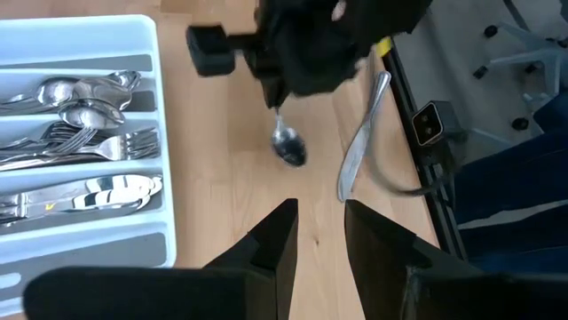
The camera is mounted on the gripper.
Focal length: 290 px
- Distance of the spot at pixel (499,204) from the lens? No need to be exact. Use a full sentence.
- The z-distance from the camera to the spot at pixel (499,204) is 957 mm.
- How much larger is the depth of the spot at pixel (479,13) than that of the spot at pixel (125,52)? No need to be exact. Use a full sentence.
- The additional distance from the camera to the spot at pixel (479,13), beyond the spot at pixel (125,52), is 1520 mm.
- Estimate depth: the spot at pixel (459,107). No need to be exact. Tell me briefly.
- The depth of the spot at pixel (459,107) is 1511 mm.
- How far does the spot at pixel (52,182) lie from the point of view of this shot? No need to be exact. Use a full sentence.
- Measured from the camera, the spot at pixel (52,182) is 280 mm away.
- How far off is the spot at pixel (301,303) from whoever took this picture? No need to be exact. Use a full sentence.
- Along the camera's viewing axis, the spot at pixel (301,303) is 282 mm out.
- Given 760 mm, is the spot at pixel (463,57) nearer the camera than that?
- Nope
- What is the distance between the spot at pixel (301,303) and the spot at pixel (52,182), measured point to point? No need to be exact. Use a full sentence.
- Measured point to point, the spot at pixel (301,303) and the spot at pixel (52,182) are 272 mm apart.
